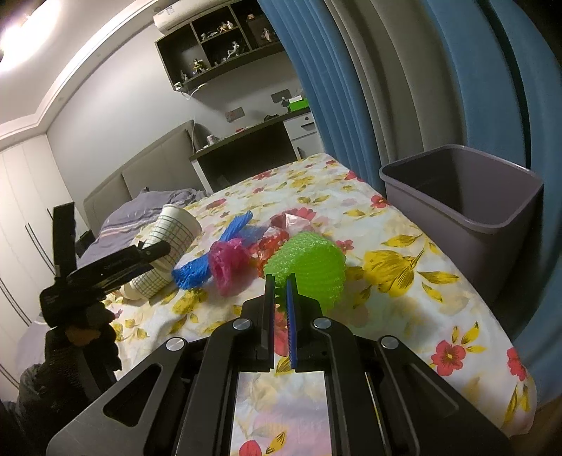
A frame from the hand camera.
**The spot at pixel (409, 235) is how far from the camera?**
about 23.5 cm

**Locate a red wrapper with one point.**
(278, 235)

